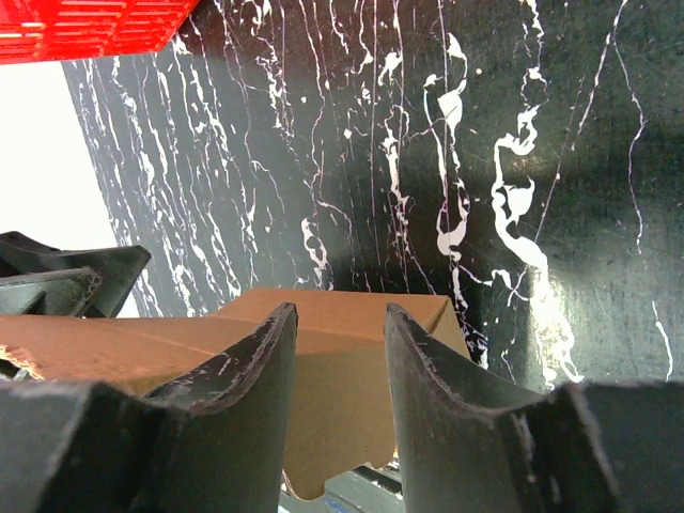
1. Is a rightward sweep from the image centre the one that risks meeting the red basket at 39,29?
no
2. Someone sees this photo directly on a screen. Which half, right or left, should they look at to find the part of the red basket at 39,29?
left
